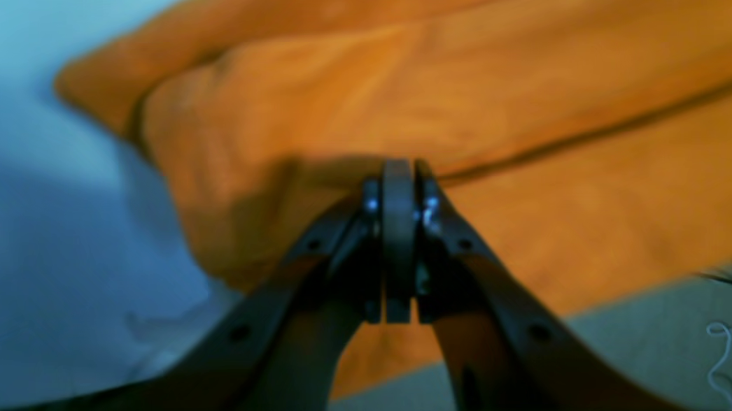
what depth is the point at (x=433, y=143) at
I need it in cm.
14.4 centimeters

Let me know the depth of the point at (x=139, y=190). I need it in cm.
16.6 centimeters

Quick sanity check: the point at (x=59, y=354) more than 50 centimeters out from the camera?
no

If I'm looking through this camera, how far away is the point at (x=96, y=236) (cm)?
18.0 centimeters

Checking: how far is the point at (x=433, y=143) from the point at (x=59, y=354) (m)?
0.235 meters

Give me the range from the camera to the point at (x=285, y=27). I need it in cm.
13.4 centimeters

